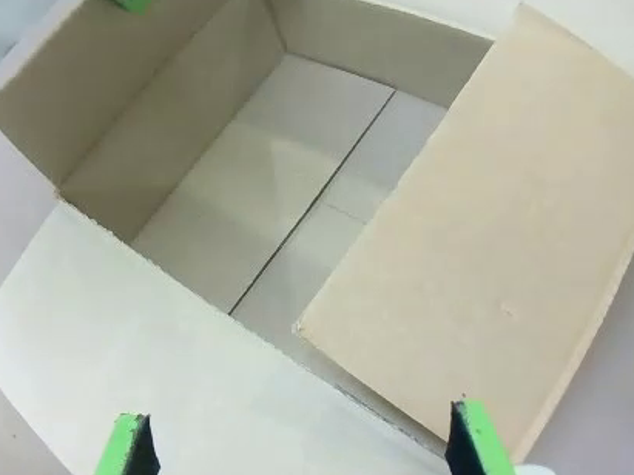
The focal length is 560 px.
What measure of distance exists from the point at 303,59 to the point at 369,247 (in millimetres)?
307

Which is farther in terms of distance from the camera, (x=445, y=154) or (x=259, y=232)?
(x=259, y=232)

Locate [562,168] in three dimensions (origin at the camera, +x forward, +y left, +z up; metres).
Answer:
(0.270, -0.127, 0.036)

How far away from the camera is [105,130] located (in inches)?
15.35

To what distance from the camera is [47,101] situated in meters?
0.320

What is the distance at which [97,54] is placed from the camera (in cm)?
33.5

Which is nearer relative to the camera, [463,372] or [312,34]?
[463,372]

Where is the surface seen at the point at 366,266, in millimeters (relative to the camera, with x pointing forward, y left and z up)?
(258, -23, -13)

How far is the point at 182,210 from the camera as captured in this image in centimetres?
46.3

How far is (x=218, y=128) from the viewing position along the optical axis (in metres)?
0.489

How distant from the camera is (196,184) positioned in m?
0.473

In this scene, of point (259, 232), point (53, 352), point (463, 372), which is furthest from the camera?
point (259, 232)

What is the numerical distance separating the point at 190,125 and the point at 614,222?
1.111 ft

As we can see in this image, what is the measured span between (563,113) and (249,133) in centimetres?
28.3

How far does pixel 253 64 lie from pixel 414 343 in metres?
0.334

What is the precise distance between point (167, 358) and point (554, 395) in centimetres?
20.7

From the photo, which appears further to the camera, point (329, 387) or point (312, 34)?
point (312, 34)

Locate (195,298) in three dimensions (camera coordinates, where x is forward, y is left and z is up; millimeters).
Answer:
(315, 70, -35)

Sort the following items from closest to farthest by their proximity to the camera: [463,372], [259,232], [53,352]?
[463,372]
[53,352]
[259,232]

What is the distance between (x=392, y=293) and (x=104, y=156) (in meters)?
0.262

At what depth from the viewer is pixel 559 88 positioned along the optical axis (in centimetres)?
28.5

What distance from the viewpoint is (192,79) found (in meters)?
0.438

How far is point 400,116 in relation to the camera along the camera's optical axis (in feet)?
1.493
